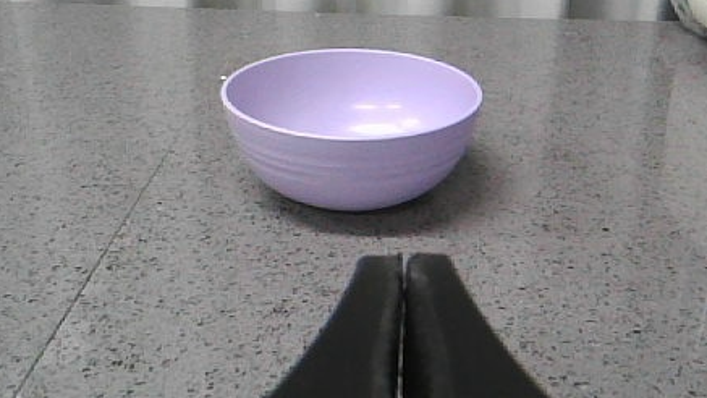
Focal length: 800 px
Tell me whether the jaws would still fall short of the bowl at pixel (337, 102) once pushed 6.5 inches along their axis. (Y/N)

Y.

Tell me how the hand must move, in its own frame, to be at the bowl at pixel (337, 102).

4 centimeters left; 9 centimeters down; 34 centimeters forward.

